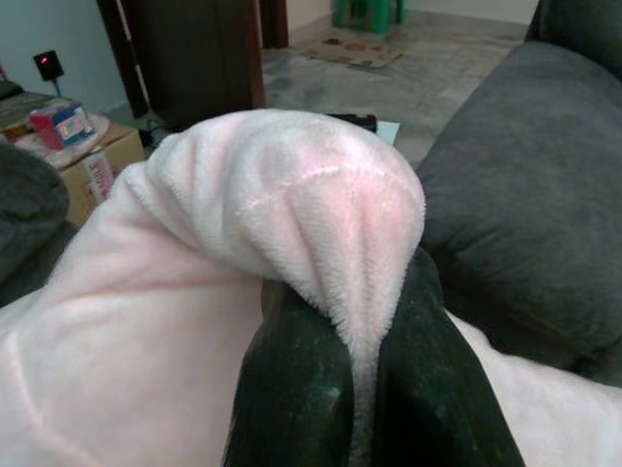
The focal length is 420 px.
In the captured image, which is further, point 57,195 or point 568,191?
point 57,195

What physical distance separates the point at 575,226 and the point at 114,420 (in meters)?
0.402

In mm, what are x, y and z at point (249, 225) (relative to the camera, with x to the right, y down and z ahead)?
(-10, -1, 67)

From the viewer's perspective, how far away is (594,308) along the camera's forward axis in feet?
1.211

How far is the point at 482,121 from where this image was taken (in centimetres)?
50.2

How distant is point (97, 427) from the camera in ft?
0.380

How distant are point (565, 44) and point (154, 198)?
3.091ft

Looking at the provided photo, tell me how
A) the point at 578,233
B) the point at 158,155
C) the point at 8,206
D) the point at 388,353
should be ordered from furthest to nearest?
the point at 8,206 > the point at 578,233 > the point at 158,155 > the point at 388,353

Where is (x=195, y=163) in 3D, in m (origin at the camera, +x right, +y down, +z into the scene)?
(-0.026, -0.016, 0.094)

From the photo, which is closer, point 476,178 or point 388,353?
point 388,353

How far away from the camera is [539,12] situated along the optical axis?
0.848 meters

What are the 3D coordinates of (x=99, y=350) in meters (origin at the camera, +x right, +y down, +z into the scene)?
(-0.059, 0.033, 0.118)

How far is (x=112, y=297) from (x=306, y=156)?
0.278 ft

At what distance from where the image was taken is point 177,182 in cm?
9.7

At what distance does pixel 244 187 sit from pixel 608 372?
48.6 cm

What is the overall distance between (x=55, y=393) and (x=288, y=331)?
0.299 ft

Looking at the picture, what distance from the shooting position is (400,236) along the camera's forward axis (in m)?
0.066

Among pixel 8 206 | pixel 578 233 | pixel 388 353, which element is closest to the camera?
pixel 388 353

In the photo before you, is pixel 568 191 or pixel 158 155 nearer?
pixel 158 155

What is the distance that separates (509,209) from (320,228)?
374 mm

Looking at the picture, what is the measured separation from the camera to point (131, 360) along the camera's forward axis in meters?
0.119

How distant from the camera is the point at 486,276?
0.394 metres

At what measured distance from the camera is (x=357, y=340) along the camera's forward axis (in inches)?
2.41
